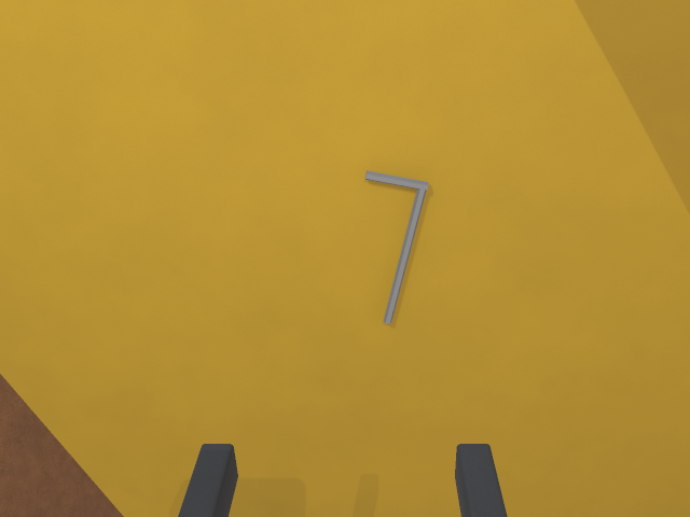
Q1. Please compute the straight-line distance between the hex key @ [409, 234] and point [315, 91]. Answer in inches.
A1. Approx. 3.0 inches

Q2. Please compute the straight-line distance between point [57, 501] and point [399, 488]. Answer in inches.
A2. Approx. 20.7 inches

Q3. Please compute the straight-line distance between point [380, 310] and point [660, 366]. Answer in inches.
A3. Approx. 5.9 inches

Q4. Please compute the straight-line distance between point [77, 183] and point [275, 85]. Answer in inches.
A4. Approx. 4.1 inches

